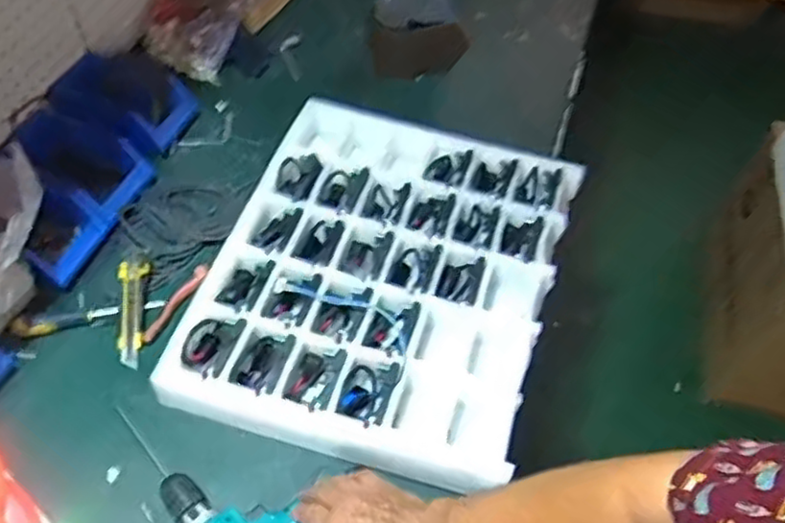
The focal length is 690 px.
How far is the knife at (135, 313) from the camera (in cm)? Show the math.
Edges: (135, 258), (124, 366)
Actual span across the view ≈ 14.4 cm
Span in pixels = √((135 - 124)² + (366 - 258)²) = 109 px
Depth = focal length × actual span / span in pixels = 690 × 14.4 / 109 = 91.2 cm
